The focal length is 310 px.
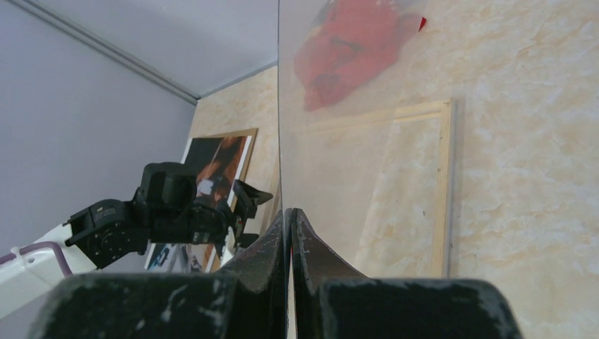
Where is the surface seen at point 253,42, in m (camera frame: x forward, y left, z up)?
(0.774, 0.117, 0.329)

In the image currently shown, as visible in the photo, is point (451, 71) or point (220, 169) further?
point (220, 169)

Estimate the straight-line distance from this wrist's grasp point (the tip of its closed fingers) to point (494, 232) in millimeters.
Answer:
331

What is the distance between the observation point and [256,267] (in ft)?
0.258

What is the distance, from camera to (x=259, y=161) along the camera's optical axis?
699mm

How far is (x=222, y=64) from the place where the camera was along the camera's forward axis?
873 millimetres

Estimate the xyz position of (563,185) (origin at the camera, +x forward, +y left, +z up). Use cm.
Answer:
(34.3, -30.0, -1.6)

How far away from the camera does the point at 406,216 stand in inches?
17.49

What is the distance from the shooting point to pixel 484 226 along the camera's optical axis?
37.7cm

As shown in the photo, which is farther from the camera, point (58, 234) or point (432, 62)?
point (432, 62)

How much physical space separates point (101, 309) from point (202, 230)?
46.2 cm

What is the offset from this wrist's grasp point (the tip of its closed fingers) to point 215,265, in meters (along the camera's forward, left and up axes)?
(0.518, 0.181, -0.186)

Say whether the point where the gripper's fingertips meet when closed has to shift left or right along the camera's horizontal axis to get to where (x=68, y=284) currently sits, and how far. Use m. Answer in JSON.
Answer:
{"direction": "left", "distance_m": 0.021}

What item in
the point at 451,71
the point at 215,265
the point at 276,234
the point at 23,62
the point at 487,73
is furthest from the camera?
the point at 23,62

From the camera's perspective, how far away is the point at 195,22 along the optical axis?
2.427 feet

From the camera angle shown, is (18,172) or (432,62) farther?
(18,172)

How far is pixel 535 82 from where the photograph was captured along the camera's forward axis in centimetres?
39.6

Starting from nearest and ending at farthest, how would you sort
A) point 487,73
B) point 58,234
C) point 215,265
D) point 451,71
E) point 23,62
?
1. point 58,234
2. point 487,73
3. point 451,71
4. point 215,265
5. point 23,62

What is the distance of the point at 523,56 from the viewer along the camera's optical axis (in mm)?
416

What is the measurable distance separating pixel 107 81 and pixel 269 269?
98.1 cm

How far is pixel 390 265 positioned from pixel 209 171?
54.2 cm

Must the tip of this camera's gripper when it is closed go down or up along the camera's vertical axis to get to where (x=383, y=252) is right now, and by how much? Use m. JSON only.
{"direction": "down", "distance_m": 0.098}

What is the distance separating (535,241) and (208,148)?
0.745 m

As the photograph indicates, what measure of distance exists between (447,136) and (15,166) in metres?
0.890

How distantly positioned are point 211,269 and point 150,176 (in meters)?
0.331

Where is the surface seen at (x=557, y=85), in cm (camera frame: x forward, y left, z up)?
(37.9, -32.4, 10.8)

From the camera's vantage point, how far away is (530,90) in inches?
15.62
